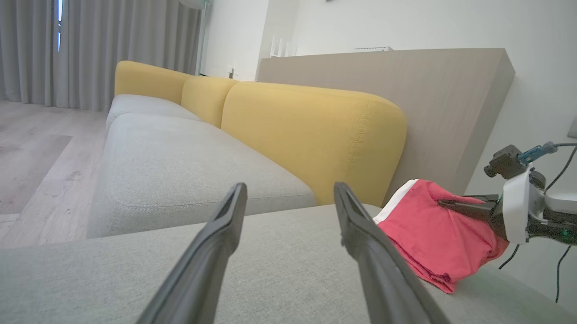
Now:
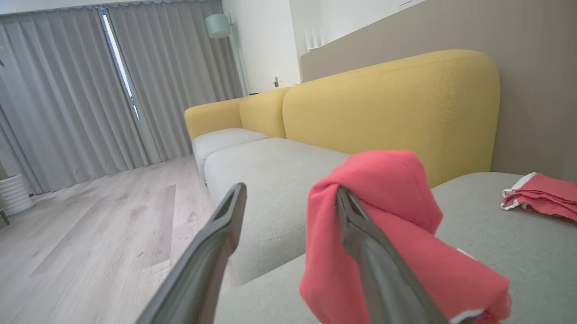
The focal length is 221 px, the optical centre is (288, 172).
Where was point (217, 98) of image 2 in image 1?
[164, 64]
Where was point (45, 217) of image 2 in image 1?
out of view
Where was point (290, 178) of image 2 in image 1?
[196, 158]
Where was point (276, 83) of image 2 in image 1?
[230, 75]
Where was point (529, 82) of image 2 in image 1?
[426, 145]
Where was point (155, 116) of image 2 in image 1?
[81, 54]
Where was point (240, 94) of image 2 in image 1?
[192, 71]
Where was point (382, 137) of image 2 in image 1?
[302, 151]
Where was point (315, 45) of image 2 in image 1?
[279, 54]
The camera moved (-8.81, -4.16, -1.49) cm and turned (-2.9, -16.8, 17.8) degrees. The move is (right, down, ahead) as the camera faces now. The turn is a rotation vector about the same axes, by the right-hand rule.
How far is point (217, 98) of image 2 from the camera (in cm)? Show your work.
In image 1: (164, 64)
Lens distortion: small
Corrected for the turn = (164, 64) rotated by (2.9, 16.8, -17.8) degrees = (212, 94)
Shift in x = 212 − 217 = -5 px, too small to triangulate
Depth ≈ 322.3 cm
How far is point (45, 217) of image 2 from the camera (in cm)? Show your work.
In image 1: out of view, so can't triangulate
Depth ≈ 178.7 cm
